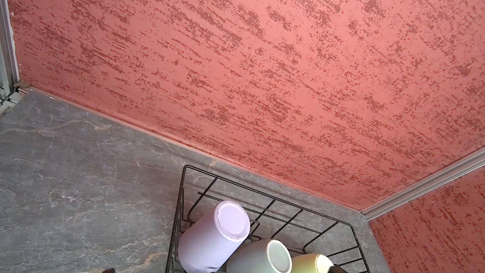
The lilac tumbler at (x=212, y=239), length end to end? That's around 140 mm.
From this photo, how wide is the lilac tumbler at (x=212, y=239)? The lilac tumbler at (x=212, y=239): about 70 mm.
